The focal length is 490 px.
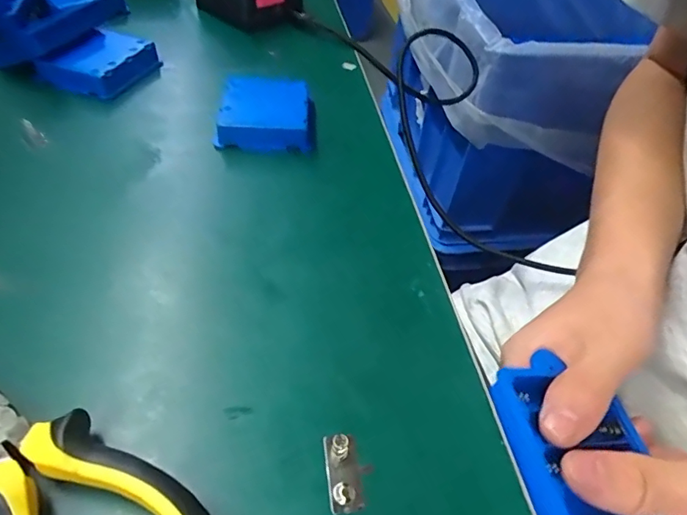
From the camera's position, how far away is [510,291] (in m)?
0.432

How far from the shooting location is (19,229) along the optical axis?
0.403 metres

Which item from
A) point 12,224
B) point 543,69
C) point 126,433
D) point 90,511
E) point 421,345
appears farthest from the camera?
point 543,69

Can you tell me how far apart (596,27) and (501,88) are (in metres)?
0.435

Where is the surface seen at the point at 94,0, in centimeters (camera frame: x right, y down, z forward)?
(-21.4, -22.2, 42.1)

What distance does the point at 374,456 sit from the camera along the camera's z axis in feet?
0.643

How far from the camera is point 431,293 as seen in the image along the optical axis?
0.254 m

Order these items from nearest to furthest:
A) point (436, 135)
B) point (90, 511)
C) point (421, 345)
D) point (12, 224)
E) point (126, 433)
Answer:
point (90, 511) < point (126, 433) < point (421, 345) < point (12, 224) < point (436, 135)

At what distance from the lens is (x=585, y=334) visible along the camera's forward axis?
231 millimetres

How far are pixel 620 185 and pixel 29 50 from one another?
1.368 feet

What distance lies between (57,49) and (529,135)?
1.462ft

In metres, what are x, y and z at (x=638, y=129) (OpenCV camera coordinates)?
(0.202, -0.088, 0.335)

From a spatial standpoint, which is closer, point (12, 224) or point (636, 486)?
point (636, 486)

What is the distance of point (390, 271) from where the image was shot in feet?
0.876

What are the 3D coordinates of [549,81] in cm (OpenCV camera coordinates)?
(20.6, -17.6, 48.9)

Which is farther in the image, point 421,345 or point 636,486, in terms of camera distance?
point 421,345

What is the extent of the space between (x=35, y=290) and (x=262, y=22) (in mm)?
307

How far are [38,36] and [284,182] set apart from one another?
21.0cm

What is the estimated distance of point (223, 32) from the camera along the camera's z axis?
42.4cm

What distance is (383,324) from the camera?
0.243 m

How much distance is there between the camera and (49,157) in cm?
38.2

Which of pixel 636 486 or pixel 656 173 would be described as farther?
pixel 656 173

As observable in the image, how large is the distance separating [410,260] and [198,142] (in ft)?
0.538
